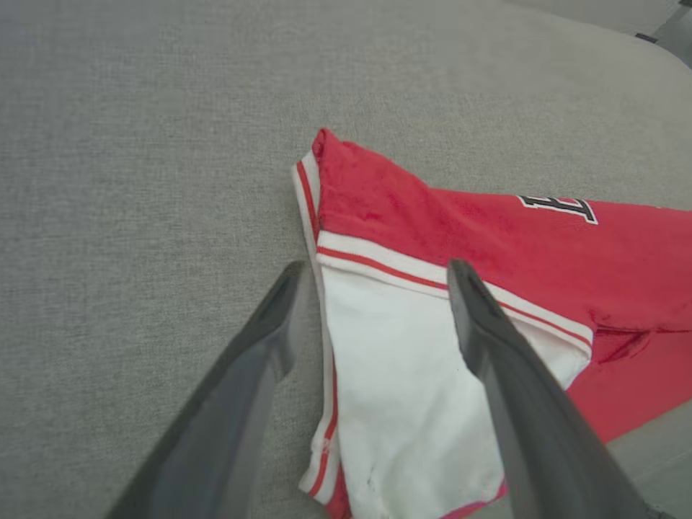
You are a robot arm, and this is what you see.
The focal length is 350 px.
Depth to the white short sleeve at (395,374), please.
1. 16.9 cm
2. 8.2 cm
1. 16.9 cm
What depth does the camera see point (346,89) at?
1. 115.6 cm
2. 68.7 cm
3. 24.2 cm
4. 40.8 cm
3. 24.2 cm
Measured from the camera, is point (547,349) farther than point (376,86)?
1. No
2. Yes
1. No
